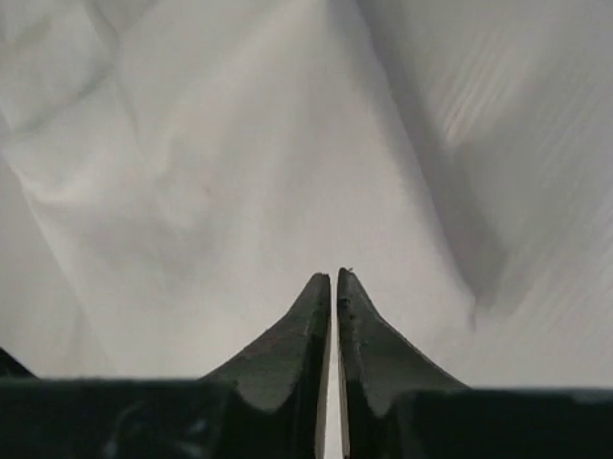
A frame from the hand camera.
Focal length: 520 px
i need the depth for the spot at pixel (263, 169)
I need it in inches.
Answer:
The estimated depth of the spot at pixel (263, 169) from the camera is 9.6in.
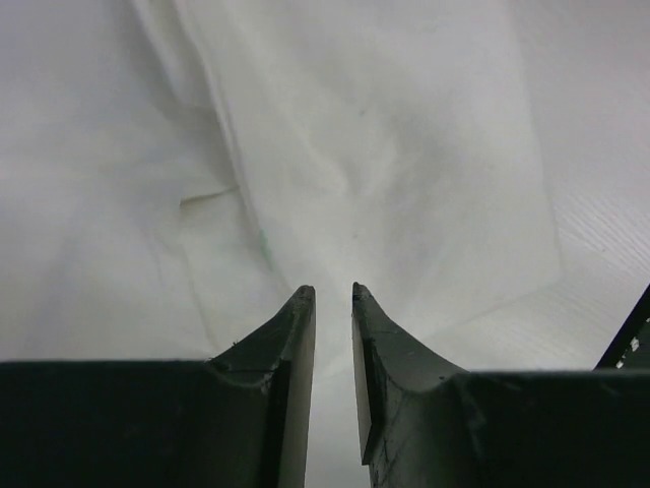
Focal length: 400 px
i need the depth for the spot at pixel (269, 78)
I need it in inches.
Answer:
The estimated depth of the spot at pixel (269, 78) from the camera is 7.9in.
